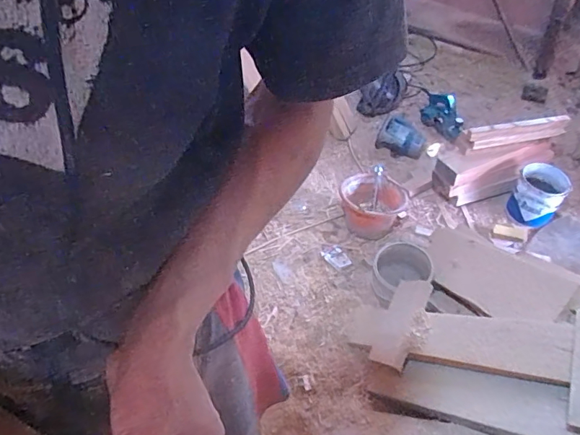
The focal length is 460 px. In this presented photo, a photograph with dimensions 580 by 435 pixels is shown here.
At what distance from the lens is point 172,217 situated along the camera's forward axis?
35.7cm

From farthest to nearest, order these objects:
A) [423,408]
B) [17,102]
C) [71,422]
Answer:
1. [423,408]
2. [71,422]
3. [17,102]

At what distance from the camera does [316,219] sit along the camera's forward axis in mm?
1759

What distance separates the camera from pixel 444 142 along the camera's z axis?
206.2cm

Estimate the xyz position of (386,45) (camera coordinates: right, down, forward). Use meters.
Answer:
(0.070, -0.122, 0.321)

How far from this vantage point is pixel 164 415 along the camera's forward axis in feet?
1.042

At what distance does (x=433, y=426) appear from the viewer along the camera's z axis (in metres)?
0.996

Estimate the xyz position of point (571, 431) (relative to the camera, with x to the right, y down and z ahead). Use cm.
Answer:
(49.2, 37.2, 74.2)

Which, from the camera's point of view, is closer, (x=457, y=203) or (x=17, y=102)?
(x=17, y=102)

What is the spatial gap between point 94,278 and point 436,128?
6.652 feet

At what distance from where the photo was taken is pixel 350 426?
114.4 cm

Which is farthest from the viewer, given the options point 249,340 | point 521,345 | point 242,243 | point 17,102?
point 521,345

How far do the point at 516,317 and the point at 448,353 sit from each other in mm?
187

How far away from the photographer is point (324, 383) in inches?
49.92

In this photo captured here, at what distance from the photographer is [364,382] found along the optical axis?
123.2 centimetres

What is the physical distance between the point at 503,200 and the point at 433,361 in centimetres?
96.5

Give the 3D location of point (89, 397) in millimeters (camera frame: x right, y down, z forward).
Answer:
(-178, 164, 438)

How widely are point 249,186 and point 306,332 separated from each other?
1.084 m

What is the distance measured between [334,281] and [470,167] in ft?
2.108

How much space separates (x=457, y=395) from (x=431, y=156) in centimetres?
125.4

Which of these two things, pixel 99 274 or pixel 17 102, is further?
pixel 99 274

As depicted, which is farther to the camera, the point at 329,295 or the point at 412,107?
the point at 412,107

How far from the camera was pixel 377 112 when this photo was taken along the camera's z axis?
2092mm
